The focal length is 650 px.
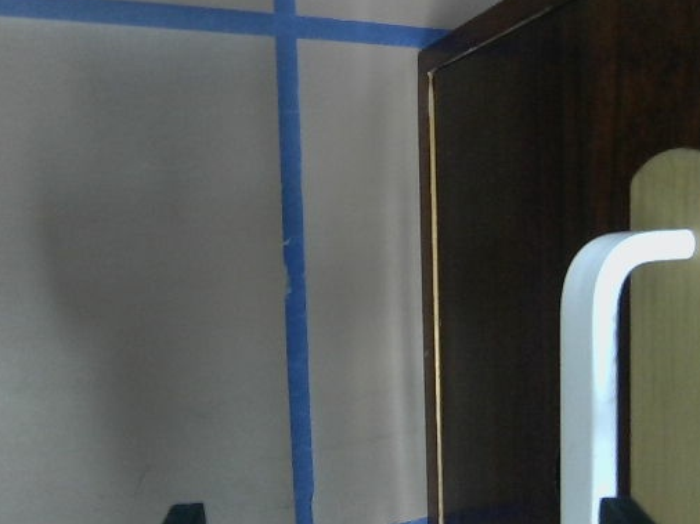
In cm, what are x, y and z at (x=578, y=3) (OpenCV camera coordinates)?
(7.4, -8.4, 21.2)

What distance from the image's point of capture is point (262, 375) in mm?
300

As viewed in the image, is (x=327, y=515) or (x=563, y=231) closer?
(x=563, y=231)

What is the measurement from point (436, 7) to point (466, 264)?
0.425 feet

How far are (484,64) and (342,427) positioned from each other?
18.0 centimetres

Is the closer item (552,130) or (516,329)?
(552,130)

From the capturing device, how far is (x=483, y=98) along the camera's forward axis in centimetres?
26.8

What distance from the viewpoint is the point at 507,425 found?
26.4 cm

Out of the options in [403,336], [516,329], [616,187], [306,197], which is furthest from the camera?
[403,336]

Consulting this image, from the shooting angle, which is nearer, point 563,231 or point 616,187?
point 616,187

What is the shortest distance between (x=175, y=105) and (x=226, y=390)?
12.8 centimetres

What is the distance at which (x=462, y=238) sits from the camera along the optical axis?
28.9 centimetres

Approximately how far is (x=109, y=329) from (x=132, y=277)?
0.024m

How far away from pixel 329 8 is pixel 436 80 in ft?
0.192

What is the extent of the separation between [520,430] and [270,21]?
0.672ft

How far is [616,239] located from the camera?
0.170m

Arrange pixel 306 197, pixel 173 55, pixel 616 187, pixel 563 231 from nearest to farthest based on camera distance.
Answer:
pixel 616 187, pixel 563 231, pixel 173 55, pixel 306 197

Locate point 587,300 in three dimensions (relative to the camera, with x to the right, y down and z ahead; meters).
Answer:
(0.062, 0.010, 0.167)

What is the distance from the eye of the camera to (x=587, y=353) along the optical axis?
0.551 feet

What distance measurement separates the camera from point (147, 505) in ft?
0.935

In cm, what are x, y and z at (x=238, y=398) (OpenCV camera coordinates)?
(-5.1, 6.3, 29.7)

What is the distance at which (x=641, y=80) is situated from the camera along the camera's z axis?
0.189m

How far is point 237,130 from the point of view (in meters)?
0.288
